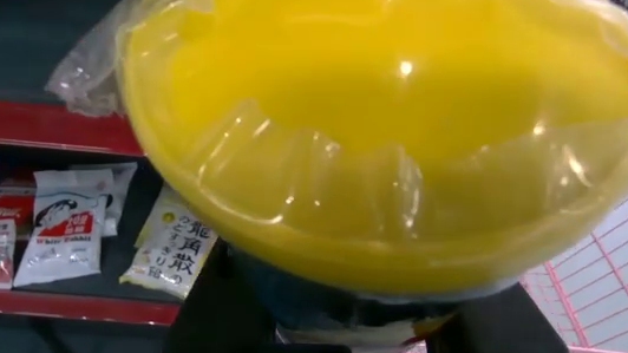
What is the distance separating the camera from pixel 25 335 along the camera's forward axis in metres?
0.961

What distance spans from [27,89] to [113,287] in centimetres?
42.1

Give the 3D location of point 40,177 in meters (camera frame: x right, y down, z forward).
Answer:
(-0.526, 0.003, 0.735)

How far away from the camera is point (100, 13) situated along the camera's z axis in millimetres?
476

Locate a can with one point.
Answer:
(393,118)

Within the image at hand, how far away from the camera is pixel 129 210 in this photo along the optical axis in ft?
2.520

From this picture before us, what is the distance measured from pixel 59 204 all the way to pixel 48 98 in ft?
1.475

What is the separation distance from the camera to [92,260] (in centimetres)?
67.7

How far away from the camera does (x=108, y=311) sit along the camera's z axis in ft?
2.186

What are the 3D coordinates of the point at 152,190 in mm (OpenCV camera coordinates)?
(-339, 30, 807)

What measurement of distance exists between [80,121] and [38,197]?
1.599 ft

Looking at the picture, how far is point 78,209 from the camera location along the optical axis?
707 millimetres

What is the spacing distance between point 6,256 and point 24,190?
138 mm

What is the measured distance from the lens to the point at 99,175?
29.73 inches

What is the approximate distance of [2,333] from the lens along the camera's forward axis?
963 mm
